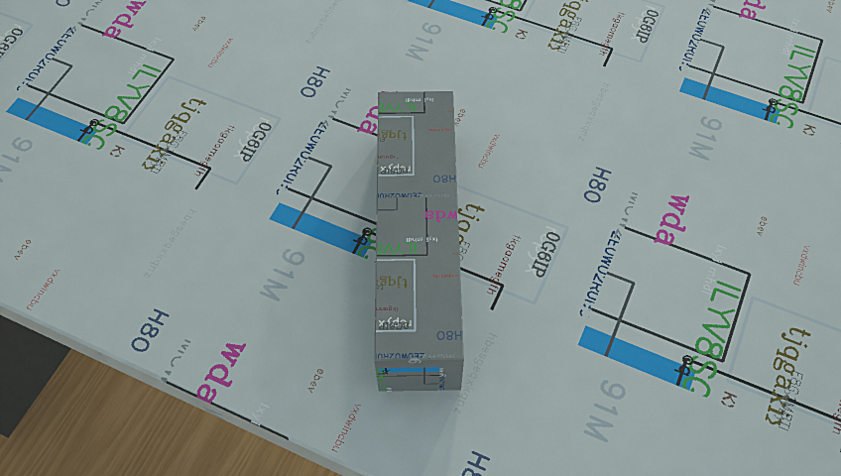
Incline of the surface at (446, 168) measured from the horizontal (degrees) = 0
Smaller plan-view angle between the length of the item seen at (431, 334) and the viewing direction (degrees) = 0
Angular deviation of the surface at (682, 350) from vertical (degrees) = 90
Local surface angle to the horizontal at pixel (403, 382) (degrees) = 90
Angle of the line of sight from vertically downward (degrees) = 30
